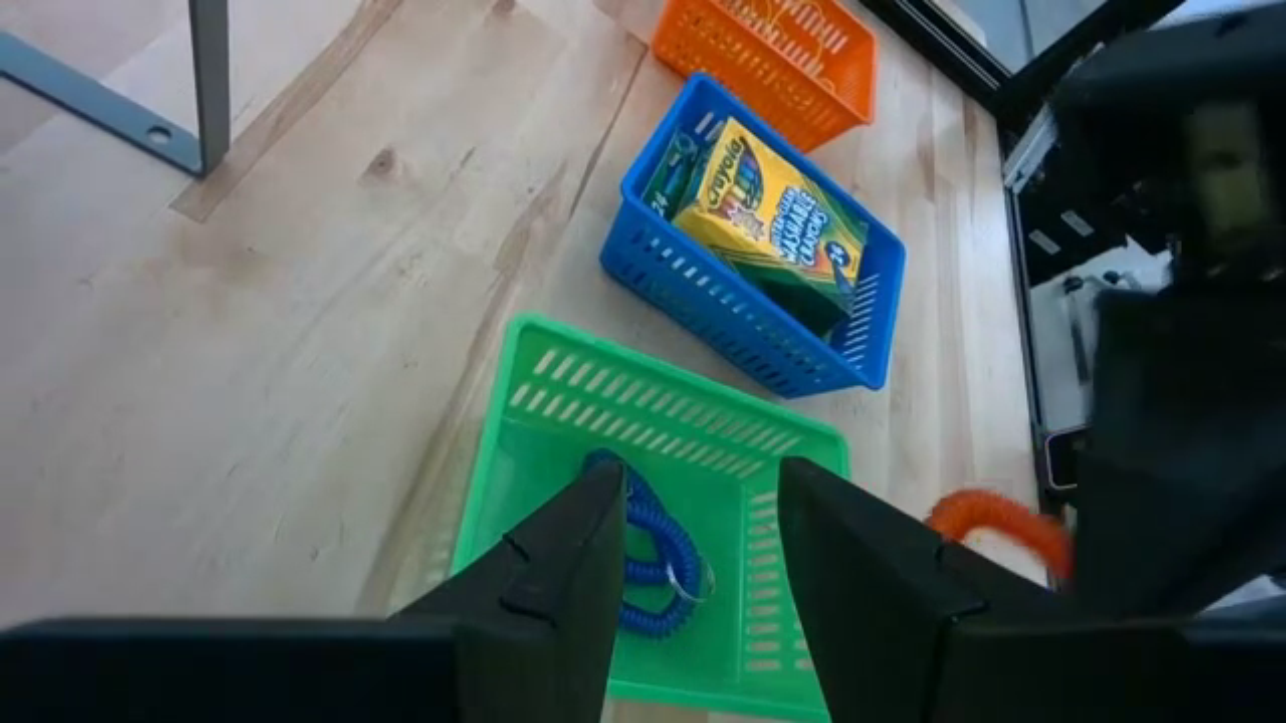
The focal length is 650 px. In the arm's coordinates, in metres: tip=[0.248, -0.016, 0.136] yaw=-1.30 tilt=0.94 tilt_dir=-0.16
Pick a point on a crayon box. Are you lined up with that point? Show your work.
Crayon box: at (774, 201)
Spot straight below the gripper: (466, 593)
Gap right in the picture ≈ 0.113 m
Gap up in the picture ≈ 0.184 m
Picture right, in the arm's axes = (cos(yaw), sin(yaw)) = (cos(-1.30), sin(-1.30)) = (0.267, -0.964)
Picture up, in the arm's axes = (-sin(yaw), cos(yaw)) = (0.964, 0.267)
Move = gap right × picture right + gap up × picture up = 0.113 × (0.267, -0.964) + 0.184 × (0.964, 0.267) = (0.208, -0.060) m
New position = tip + move = (0.248, -0.016) + (0.208, -0.060) = (0.456, -0.076) m
Length of the move = √(0.208² + (-0.060)²) = 0.216 m
Lined up (within 0.02 m)? 0.216 ≥ 0.02, so no
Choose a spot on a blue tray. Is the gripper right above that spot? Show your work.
Blue tray: at (754, 350)
Spot straight below the gripper: (466, 593)
Gap right in the picture ≈ 0.119 m
Gap up in the picture ≈ 0.118 m
Picture right, in the arm's axes = (cos(yaw), sin(yaw)) = (cos(-1.30), sin(-1.30)) = (0.267, -0.964)
Picture up, in the arm's axes = (-sin(yaw), cos(yaw)) = (0.964, 0.267)
Move = gap right × picture right + gap up × picture up = 0.119 × (0.267, -0.964) + 0.118 × (0.964, 0.267) = (0.146, -0.083) m
New position = tip + move = (0.248, -0.016) + (0.146, -0.083) = (0.394, -0.099) m
Length of the move = √(0.146² + (-0.083)²) = 0.168 m
Lined up (within 0.02 m)? 0.168 ≥ 0.02, so no
